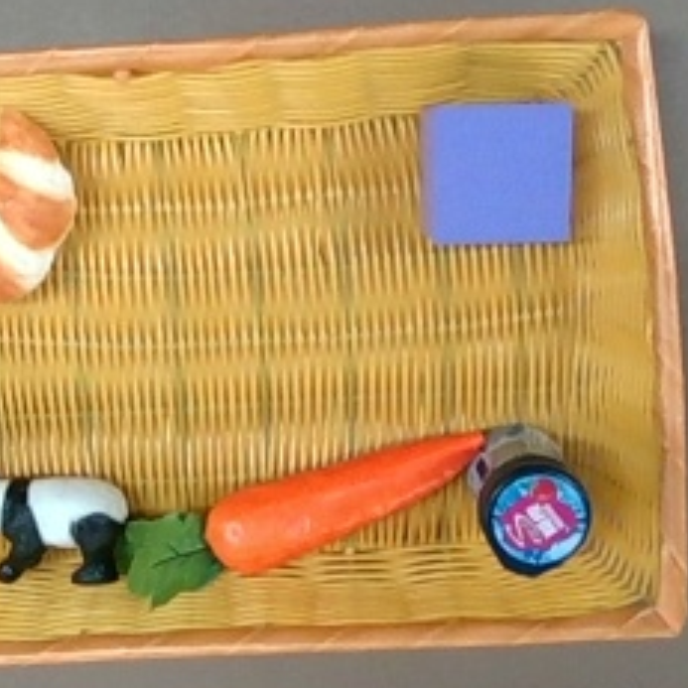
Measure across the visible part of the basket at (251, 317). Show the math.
Physical size ≈ 28.3 cm
Opposite edges: (209, 40), (252, 652)
Apparent size = √((252 - 209)² + (652 - 40)²) = 614 px
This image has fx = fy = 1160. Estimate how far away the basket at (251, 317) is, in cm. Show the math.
Depth = focal length · physical size / apparent size = 1160 · 28.3 / 614 = 53.5 cm
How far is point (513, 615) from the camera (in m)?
0.550
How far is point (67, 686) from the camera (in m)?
0.619
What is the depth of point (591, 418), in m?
0.570
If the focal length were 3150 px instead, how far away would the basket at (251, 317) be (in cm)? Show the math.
Depth = focal length · physical size / apparent size = 3150 · 28.3 / 614 = 145.2 cm
